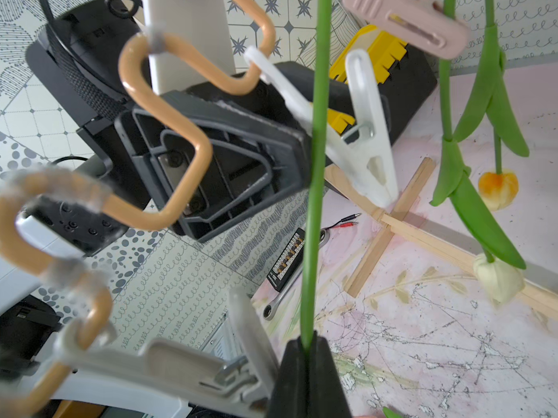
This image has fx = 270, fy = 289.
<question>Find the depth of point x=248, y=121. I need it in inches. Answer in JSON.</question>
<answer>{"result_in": 3.7}</answer>
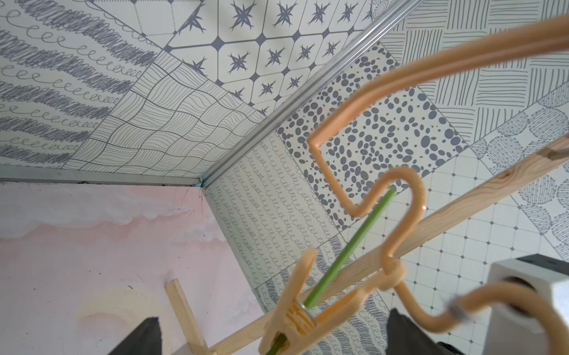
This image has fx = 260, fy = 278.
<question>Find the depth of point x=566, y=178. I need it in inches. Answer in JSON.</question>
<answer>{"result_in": 20.8}</answer>
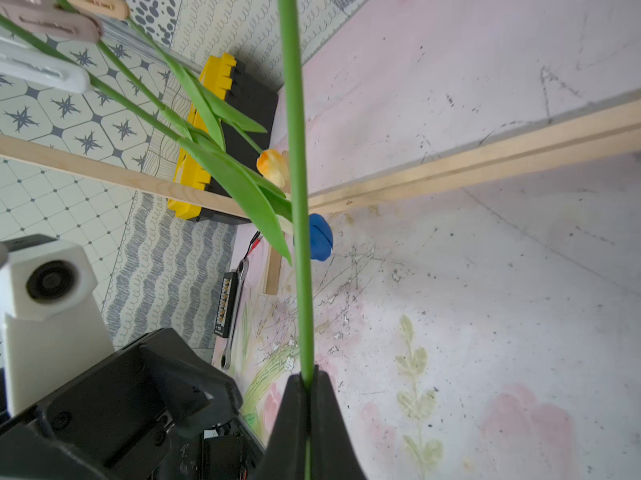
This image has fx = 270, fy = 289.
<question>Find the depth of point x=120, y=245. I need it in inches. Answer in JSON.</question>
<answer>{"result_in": 23.9}</answer>
